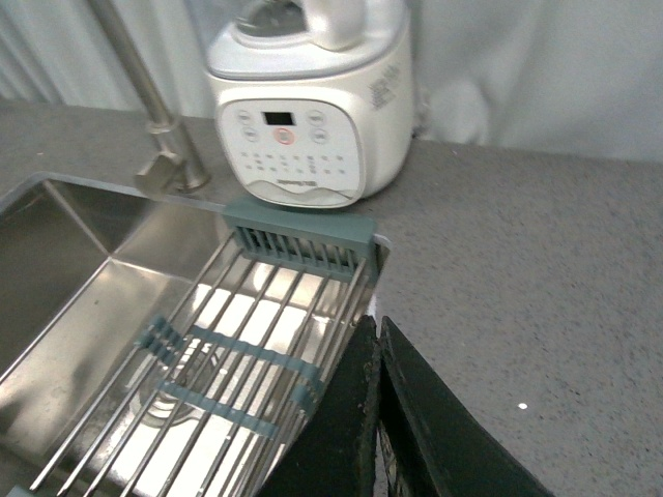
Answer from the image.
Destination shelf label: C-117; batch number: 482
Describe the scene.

A white rice cooker with a control panel sits on a grey speckled counter behind a stainless steel sink. A rack of metal rods with teal ends lies over part of the sink, and a pale curtain hangs behind. Black gripper fingers reach in from the bottom edge.

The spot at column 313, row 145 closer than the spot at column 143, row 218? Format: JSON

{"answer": true}

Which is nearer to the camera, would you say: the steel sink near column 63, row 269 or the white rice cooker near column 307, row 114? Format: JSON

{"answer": "white rice cooker"}

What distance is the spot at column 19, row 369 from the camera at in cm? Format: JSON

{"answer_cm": 62.6}

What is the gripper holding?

Nothing

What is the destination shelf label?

C-117

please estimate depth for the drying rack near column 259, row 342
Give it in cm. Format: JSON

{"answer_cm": 47.1}

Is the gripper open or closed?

Closed

